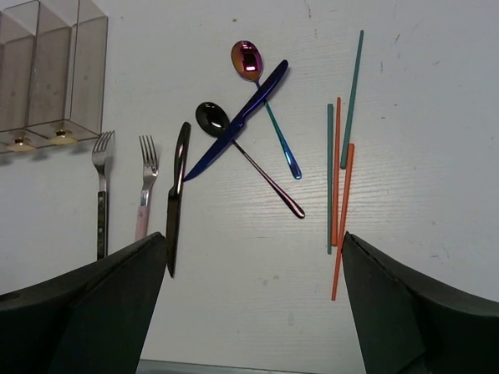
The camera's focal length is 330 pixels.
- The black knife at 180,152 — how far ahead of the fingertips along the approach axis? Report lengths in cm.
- 26.6cm
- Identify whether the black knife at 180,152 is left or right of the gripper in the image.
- left
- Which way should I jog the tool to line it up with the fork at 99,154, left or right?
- left
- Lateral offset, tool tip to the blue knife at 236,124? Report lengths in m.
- left 0.037m
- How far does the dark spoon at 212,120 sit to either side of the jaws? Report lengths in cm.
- left 7.0cm
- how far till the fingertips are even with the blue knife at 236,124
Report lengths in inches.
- 11.0in
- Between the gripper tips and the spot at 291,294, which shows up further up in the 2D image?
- the gripper tips
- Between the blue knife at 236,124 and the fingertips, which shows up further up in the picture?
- the blue knife at 236,124
